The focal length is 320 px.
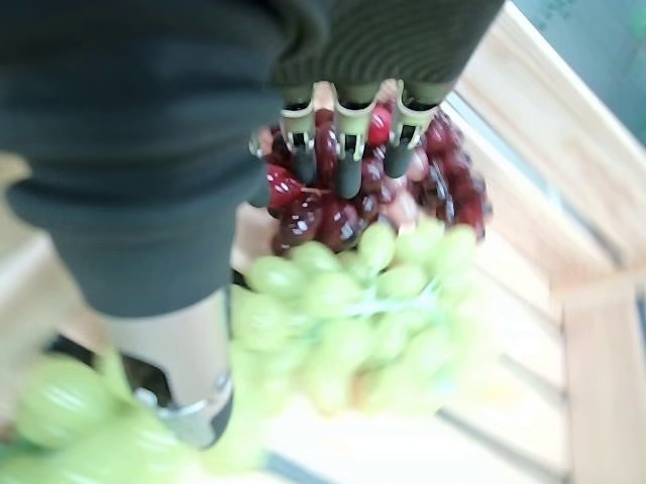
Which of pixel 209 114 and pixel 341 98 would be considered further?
pixel 341 98

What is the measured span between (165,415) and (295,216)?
127mm

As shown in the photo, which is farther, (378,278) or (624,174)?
(624,174)

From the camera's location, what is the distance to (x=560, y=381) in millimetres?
286

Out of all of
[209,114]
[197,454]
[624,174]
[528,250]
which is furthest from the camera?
[528,250]

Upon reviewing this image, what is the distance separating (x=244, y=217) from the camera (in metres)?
0.196

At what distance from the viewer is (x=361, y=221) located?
0.191m

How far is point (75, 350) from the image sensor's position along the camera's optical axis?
133mm

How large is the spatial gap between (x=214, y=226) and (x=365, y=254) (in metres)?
0.136

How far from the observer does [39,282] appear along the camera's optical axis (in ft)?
0.438

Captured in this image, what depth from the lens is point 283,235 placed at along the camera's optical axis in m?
0.185

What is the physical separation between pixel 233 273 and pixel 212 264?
0.117 metres

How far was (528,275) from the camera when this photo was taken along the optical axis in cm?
32.7

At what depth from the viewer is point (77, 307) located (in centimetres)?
13.8

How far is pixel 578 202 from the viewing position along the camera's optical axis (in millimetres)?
287

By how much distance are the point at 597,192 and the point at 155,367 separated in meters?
0.357

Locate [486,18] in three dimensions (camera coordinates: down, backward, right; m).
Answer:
(-0.055, -0.075, 0.041)

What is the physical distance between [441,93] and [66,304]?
170 mm

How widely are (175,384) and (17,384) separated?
0.097m

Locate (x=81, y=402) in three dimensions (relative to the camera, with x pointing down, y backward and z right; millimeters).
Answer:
(49, -108, -77)

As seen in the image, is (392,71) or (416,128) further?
(416,128)

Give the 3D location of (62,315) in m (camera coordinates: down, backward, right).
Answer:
(0.024, -0.134, -0.103)

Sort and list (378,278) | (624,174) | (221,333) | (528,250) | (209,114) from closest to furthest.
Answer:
1. (209,114)
2. (221,333)
3. (378,278)
4. (624,174)
5. (528,250)
